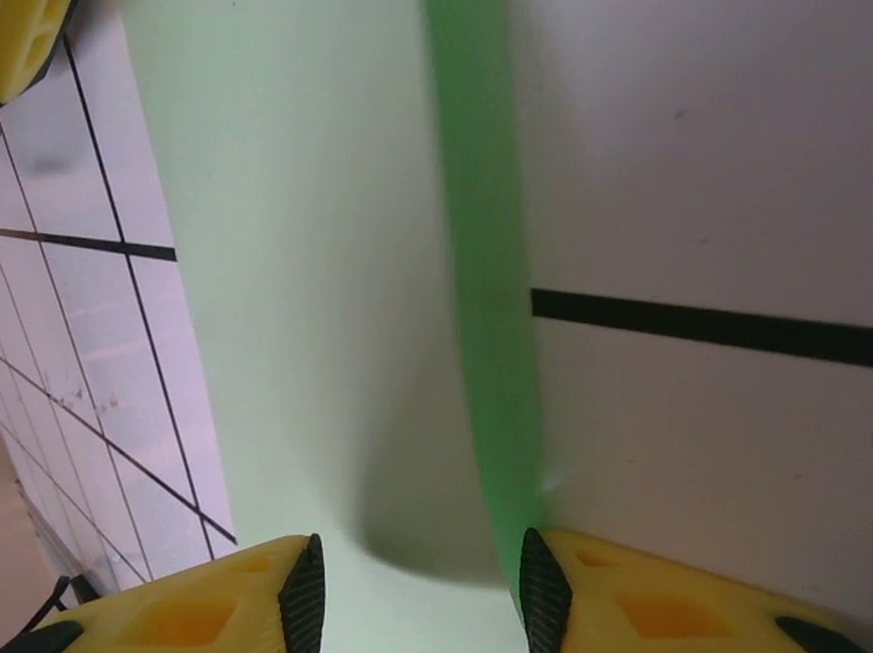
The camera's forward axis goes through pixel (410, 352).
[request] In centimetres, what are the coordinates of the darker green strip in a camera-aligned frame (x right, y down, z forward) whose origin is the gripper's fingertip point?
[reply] (0.9, -4.4, -0.9)
